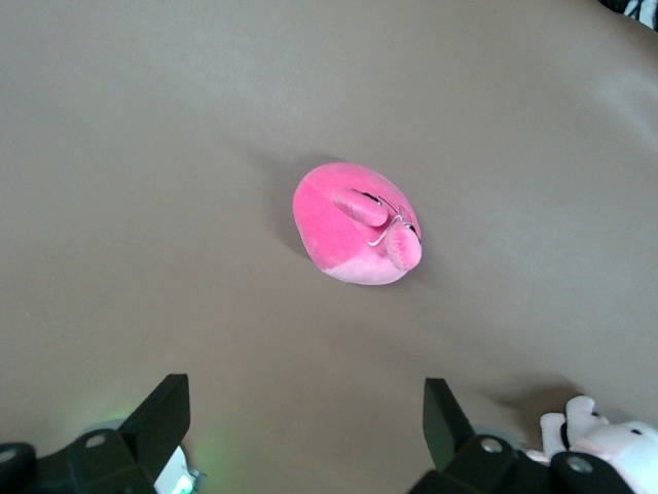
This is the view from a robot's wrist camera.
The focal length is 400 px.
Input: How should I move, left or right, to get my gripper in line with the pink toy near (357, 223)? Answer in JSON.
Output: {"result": "right"}
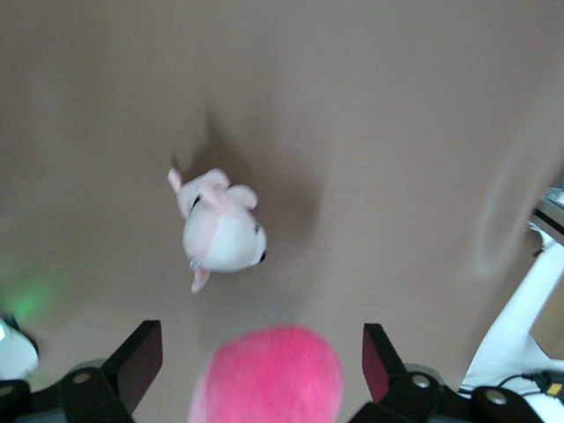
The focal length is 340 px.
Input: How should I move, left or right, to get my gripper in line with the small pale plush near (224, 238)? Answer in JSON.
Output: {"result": "left"}
